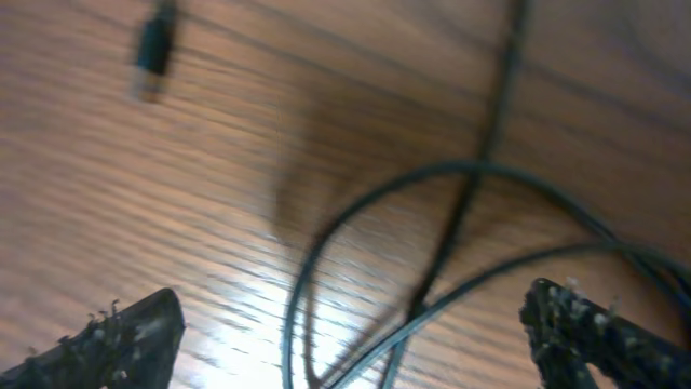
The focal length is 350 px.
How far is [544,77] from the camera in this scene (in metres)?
0.13

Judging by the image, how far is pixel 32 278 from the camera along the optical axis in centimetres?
15.5

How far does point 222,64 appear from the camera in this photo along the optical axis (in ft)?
0.47

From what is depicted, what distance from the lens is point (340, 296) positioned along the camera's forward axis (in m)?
0.14

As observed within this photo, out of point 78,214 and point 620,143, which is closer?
point 620,143

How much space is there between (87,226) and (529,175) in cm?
18.4

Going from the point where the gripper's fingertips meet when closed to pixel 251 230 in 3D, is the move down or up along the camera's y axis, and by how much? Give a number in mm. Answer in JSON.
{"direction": "up", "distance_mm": 19}

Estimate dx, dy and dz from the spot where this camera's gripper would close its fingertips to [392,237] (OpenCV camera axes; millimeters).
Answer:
(20, -18, 43)

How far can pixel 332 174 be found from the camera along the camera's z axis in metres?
0.14

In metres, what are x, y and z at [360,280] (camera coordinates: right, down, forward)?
(0.007, 0.035, 0.140)

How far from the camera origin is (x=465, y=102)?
0.439ft

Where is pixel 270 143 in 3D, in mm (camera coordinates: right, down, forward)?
(-29, -20, 142)

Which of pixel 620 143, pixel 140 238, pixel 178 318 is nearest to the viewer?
pixel 178 318

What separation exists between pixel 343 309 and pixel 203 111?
99 mm

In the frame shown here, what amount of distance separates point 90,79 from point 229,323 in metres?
0.12

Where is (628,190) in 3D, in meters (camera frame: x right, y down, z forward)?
(0.107, -0.001, 0.129)

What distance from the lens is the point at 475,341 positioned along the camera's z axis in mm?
136

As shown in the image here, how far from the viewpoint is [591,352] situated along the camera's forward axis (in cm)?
6.6

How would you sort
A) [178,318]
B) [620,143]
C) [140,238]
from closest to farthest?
[178,318] < [620,143] < [140,238]

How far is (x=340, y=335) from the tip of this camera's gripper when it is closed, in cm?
5.2

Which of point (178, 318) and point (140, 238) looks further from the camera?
point (140, 238)

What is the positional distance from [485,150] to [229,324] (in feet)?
0.41

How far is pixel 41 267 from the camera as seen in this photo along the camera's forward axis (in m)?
0.15

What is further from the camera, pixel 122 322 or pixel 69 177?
pixel 69 177

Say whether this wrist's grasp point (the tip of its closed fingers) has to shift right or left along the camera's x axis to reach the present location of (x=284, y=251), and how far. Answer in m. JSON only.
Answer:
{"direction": "left", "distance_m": 0.023}

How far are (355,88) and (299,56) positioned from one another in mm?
26
